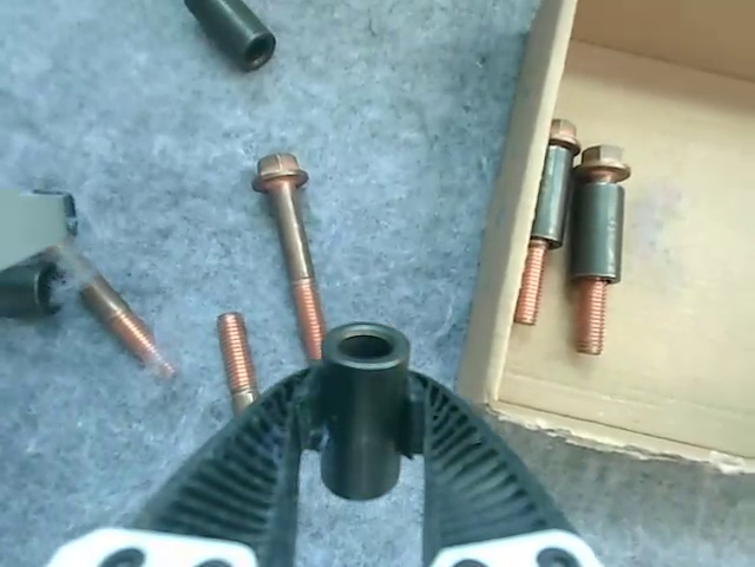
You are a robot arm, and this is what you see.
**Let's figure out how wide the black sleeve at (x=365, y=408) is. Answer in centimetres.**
1.9cm

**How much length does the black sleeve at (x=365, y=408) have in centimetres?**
4.0cm

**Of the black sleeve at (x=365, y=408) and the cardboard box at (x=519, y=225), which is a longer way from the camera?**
the cardboard box

